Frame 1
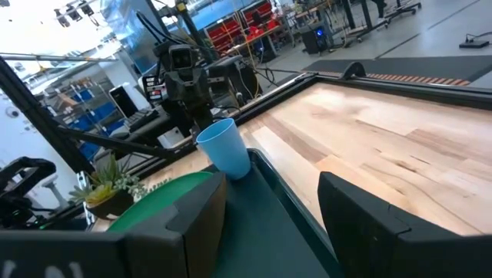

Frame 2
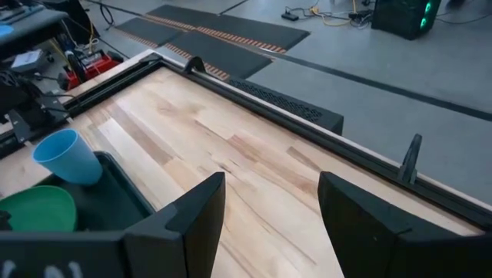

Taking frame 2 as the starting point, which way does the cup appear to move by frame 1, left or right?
right
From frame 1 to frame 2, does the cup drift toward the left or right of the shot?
left
